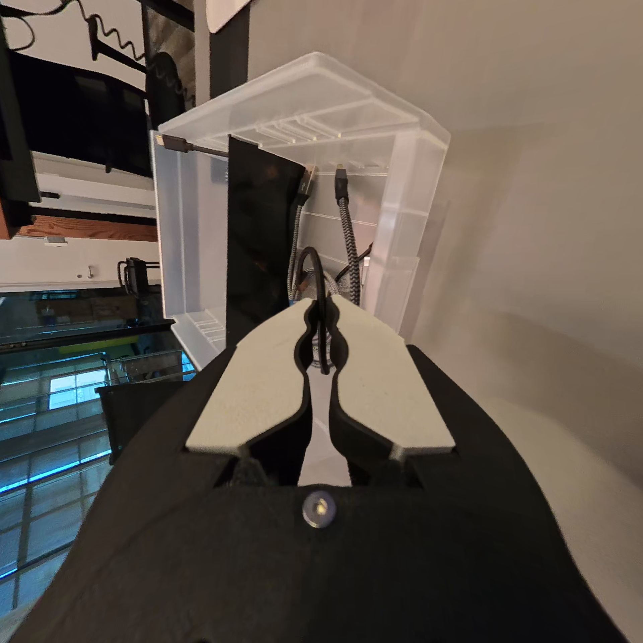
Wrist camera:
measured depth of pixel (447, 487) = 5.6 cm
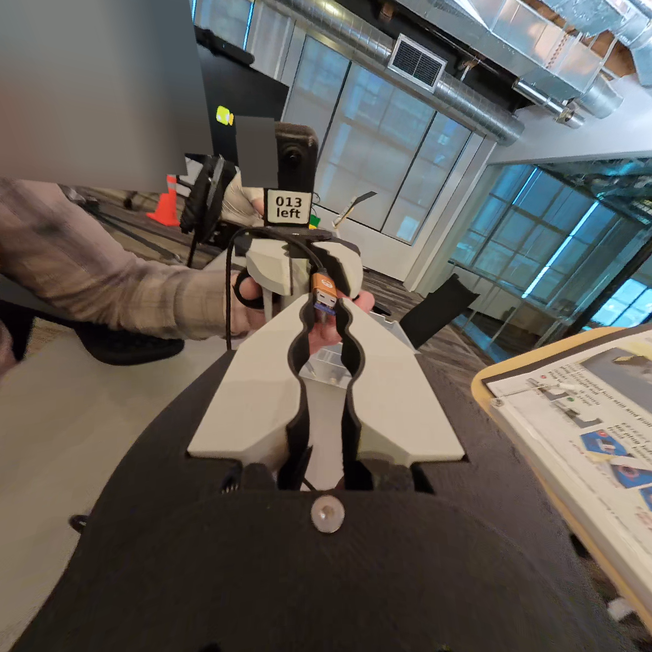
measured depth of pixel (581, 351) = 36.5 cm
